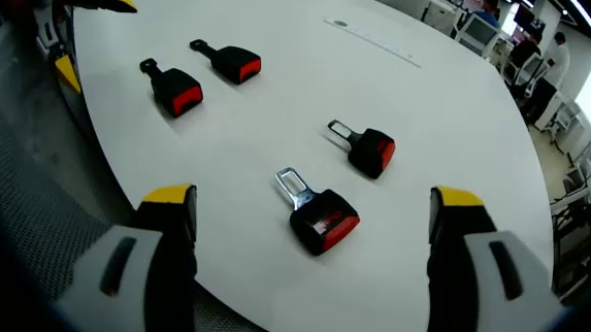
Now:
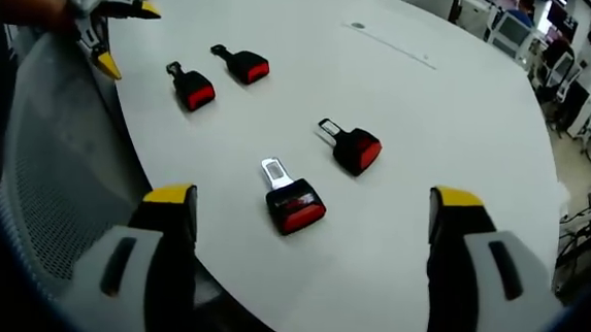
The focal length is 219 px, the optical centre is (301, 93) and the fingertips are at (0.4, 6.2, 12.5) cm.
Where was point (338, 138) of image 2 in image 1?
[352, 141]
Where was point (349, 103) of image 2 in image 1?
[347, 102]
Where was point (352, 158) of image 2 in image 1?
[370, 161]
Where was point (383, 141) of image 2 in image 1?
[395, 141]
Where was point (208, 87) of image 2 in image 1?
[195, 87]
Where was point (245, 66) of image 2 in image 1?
[235, 63]
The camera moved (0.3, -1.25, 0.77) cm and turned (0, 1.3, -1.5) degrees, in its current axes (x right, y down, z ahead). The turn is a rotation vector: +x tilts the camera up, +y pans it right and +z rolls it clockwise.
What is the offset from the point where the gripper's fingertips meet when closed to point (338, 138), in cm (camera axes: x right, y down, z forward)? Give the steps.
Same point in image 1: (352, 141)
Lens distortion: small
With the camera's turn undone = (352, 141) rotated by (0, -1.3, 1.5) degrees = (346, 142)
Shift in x = 346 - 338 = 8 px, too small to triangulate
Estimated depth ≈ 26.8 cm
Right of the camera ≈ 4.7 cm
Down from the camera ≈ 5.7 cm
From the fingertips = (right, down, depth) - fingertips = (4.7, 5.7, 26.8) - (0.4, 6.2, 12.5) = (4.3, -0.5, 14.3) cm
Would closing now pinch that exact spot? no
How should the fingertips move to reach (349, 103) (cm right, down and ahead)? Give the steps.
Same point in image 1: (347, 102)
Lens distortion: small
With the camera's turn undone = (347, 102) rotated by (0, -1.3, 1.5) degrees = (342, 103)
Shift in x = 342 - 349 = -7 px, too small to triangulate
Estimated depth ≈ 34.6 cm
Right of the camera = (x - centre x) × depth / focal length = (349 - 301) × 34.6 / 219 = 7.6 cm
Down from the camera = (y - centre y) × depth / focal length = (103 - 93) × 34.6 / 219 = 1.6 cm
From the fingertips = (right, down, depth) - fingertips = (7.6, 1.6, 34.6) - (0.4, 6.2, 12.5) = (7.2, -4.6, 22.1) cm
Would closing now pinch that exact spot? no
